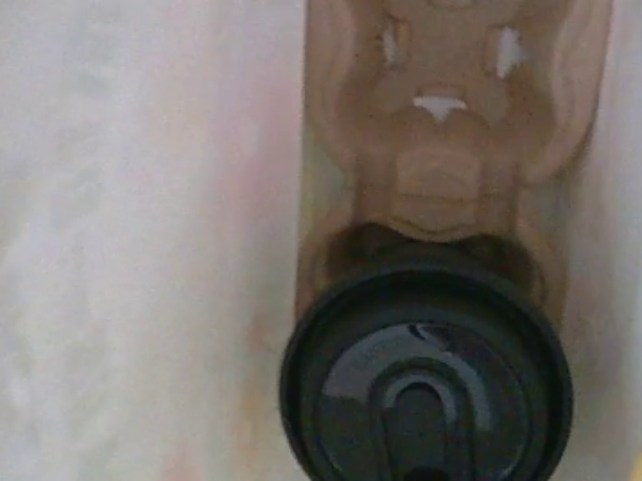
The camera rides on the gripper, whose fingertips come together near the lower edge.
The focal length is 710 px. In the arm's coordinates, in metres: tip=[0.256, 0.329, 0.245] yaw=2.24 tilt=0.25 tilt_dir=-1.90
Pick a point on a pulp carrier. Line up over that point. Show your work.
Pulp carrier: at (456, 79)
Spot straight below the gripper: (373, 188)
Error right in the picture ~ 0.032 m
Error up in the picture ~ 0.040 m
Picture right, in the arm's axes = (cos(yaw), sin(yaw)) = (cos(2.24), sin(2.24)) = (-0.620, 0.784)
Picture up, in the arm's axes = (-sin(yaw), cos(yaw)) = (-0.784, -0.620)
Move = error right * picture right + error up * picture up = 0.032 * (-0.620, 0.784) + 0.040 * (-0.784, -0.620) = (-0.051, 0.000) m
Target = tip + move = (0.256, 0.329) + (-0.051, 0.000) = (0.205, 0.329) m
Distance to move = sqrt((-0.051)**2 + 0.000**2) = 0.051 m
Lined up to begin with (within 0.02 m)? 0.051 >= 0.02, so no
